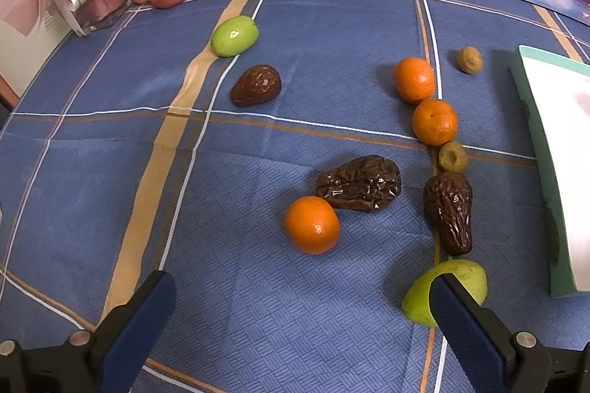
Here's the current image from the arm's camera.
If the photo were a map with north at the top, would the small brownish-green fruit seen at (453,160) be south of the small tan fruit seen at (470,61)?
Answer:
yes
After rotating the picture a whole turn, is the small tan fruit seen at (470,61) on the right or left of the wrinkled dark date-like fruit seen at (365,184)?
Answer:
right
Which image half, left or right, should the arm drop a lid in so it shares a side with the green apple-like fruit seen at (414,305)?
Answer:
right
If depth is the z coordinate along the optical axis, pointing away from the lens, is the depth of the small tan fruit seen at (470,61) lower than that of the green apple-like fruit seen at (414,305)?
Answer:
no
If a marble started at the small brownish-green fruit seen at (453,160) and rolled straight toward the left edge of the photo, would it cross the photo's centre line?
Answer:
yes
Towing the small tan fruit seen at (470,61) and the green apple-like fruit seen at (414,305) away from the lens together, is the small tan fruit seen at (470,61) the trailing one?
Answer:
no
